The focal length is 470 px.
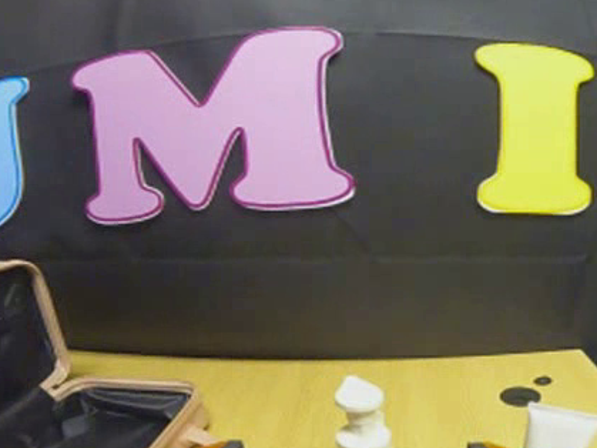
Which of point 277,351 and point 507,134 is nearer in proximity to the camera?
point 507,134

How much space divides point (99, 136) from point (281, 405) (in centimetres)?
49.1

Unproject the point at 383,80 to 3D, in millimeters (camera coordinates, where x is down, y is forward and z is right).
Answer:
(-211, 553, 104)

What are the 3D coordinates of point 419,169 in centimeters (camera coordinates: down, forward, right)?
(-8.3, 56.7, 15.3)

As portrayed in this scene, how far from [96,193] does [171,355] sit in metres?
0.31

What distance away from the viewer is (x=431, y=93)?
21.63 inches

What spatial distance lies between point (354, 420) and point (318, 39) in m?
0.50

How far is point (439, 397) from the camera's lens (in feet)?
1.72

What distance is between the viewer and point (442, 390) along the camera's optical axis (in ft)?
1.78

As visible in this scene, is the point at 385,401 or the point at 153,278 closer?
the point at 385,401

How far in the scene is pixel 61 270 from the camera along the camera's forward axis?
64.8 cm

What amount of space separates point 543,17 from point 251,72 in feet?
1.35

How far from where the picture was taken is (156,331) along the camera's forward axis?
665 mm

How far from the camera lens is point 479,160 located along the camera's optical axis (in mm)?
556

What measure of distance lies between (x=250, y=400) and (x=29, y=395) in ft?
1.00

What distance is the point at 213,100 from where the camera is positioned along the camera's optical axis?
57.9 cm

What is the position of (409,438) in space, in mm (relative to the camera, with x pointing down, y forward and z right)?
(271, 447, 122)

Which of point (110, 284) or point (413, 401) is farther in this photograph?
point (110, 284)

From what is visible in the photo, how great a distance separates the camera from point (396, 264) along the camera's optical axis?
23.46 inches

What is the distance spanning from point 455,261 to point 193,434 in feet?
1.36

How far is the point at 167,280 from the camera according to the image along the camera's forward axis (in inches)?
25.05
